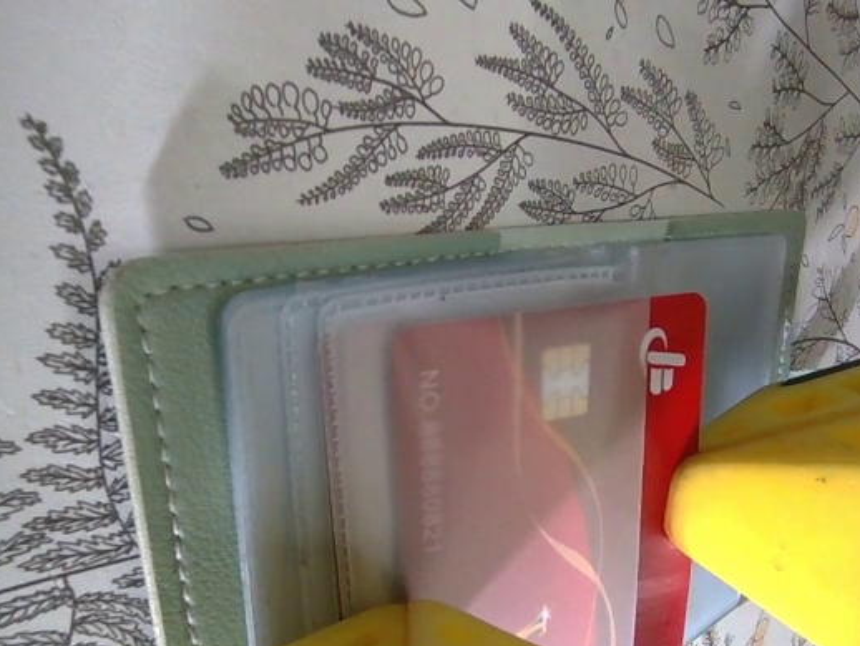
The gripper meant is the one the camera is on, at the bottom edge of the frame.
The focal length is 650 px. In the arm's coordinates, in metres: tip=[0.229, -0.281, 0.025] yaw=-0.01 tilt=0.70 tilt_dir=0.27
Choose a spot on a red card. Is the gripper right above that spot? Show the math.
Red card: at (674, 357)
Spot straight below the gripper: (364, 602)
Gap right in the picture ≈ 0.062 m
Gap up in the picture ≈ 0.033 m
Picture right, in the arm's axes = (cos(yaw), sin(yaw)) = (cos(-0.01), sin(-0.01)) = (1.000, -0.010)
Picture up, in the arm's axes = (-sin(yaw), cos(yaw)) = (0.010, 1.000)
Move = gap right × picture right + gap up × picture up = 0.062 × (1.000, -0.010) + 0.033 × (0.010, 1.000) = (0.062, 0.032) m
New position = tip + move = (0.229, -0.281) + (0.062, 0.032) = (0.291, -0.249) m
Length of the move = √(0.062² + 0.032²) = 0.070 m
Lined up (within 0.02 m)? 0.070 ≥ 0.02, so no
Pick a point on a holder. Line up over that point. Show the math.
Holder: at (176, 482)
Spot straight below the gripper: (364, 602)
Gap right in the picture ≈ -0.027 m
Gap up in the picture ≈ 0.029 m
Picture right, in the arm's axes = (cos(yaw), sin(yaw)) = (cos(-0.01), sin(-0.01)) = (1.000, -0.010)
Picture up, in the arm's axes = (-sin(yaw), cos(yaw)) = (0.010, 1.000)
Move = gap right × picture right + gap up × picture up = -0.027 × (1.000, -0.010) + 0.029 × (0.010, 1.000) = (-0.027, 0.029) m
New position = tip + move = (0.229, -0.281) + (-0.027, 0.029) = (0.202, -0.252) m
Length of the move = √((-0.027)² + 0.029²) = 0.040 m
Lined up to begin with (within 0.02 m)? 0.040 ≥ 0.02, so no
